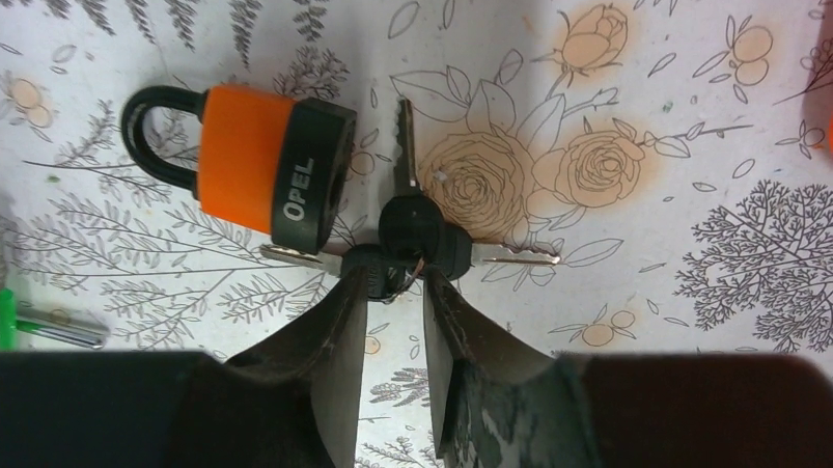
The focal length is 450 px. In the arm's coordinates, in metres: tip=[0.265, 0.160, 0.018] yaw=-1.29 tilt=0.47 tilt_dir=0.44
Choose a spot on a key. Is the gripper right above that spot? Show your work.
Key: at (410, 221)
Going straight down, the gripper lands at: (397, 268)
Offset right in the image: about 0.004 m
Offset up in the image: about 0.017 m
Image right, in the arm's axes = (cos(yaw), sin(yaw)) = (cos(-1.29), sin(-1.29)) = (0.277, -0.961)
Image up, in the arm's axes = (-sin(yaw), cos(yaw)) = (0.961, 0.277)
Move = offset right * image right + offset up * image up = 0.004 * (0.277, -0.961) + 0.017 * (0.961, 0.277) = (0.017, 0.001) m
Target = tip + move = (0.265, 0.160) + (0.017, 0.001) = (0.282, 0.161) m
Distance to move = sqrt(0.017^2 + 0.001^2) = 0.017 m
Lined up (within 0.02 m)? 0.017 < 0.02, so yes
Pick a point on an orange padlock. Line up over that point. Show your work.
Orange padlock: at (266, 183)
Going straight down, the gripper lands at: (397, 268)
Offset right in the image: about -0.037 m
Offset up in the image: about 0.035 m
Image right, in the arm's axes = (cos(yaw), sin(yaw)) = (cos(-1.29), sin(-1.29)) = (0.277, -0.961)
Image up, in the arm's axes = (-sin(yaw), cos(yaw)) = (0.961, 0.277)
Move = offset right * image right + offset up * image up = -0.037 * (0.277, -0.961) + 0.035 * (0.961, 0.277) = (0.023, 0.045) m
Target = tip + move = (0.265, 0.160) + (0.023, 0.045) = (0.288, 0.205) m
Distance to move = sqrt(0.023^2 + 0.045^2) = 0.051 m
Lined up already (within 0.02 m)? 0.051 >= 0.02, so no
